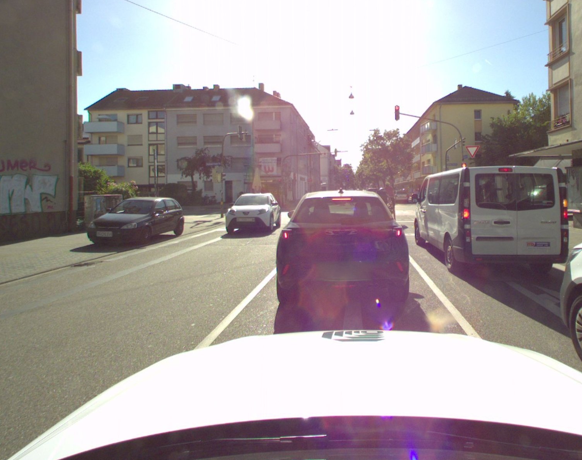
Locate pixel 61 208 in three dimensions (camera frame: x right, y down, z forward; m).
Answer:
(-8.44, -0.90, 15.63)

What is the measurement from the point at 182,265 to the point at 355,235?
5072mm

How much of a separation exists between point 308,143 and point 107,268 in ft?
185

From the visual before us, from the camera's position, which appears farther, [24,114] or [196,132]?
[196,132]

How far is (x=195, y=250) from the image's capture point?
10.9 m

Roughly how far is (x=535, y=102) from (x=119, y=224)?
1961 inches

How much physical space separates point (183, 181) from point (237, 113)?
1101 centimetres

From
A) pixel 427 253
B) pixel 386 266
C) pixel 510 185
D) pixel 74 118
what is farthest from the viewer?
pixel 74 118

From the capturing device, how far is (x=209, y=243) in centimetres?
1221

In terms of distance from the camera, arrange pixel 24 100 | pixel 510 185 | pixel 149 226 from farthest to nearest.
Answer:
pixel 24 100 > pixel 149 226 > pixel 510 185

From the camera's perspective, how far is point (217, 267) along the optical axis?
835 centimetres

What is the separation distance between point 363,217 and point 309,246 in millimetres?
771

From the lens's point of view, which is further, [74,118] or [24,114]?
[74,118]

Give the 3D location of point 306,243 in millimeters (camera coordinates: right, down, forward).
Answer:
(229, 159, 4801)

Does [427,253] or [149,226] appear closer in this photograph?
[427,253]

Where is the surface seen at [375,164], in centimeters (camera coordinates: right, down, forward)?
(1336, -1014, 5685)

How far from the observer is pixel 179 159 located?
135ft

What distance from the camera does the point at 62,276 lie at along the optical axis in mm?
8274

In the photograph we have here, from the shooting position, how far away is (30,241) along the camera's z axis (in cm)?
1362

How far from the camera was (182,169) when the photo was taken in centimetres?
4021

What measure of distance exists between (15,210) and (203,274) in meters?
9.56

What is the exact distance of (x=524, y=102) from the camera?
139 ft

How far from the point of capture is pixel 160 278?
7378mm
